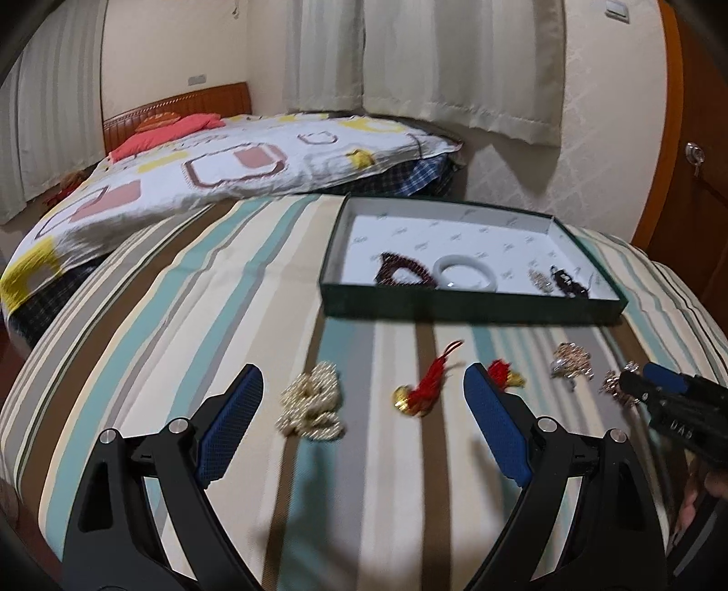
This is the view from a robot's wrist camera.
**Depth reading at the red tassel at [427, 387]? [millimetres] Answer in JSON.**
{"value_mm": 174}

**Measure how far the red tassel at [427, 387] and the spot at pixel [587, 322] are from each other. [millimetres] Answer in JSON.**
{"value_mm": 203}

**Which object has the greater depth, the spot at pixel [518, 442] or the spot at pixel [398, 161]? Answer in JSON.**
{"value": "spot at pixel [398, 161]"}

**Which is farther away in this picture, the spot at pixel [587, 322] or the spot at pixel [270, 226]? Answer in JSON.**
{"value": "spot at pixel [270, 226]"}

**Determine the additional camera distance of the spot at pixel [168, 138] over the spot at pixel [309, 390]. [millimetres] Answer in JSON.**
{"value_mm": 1173}

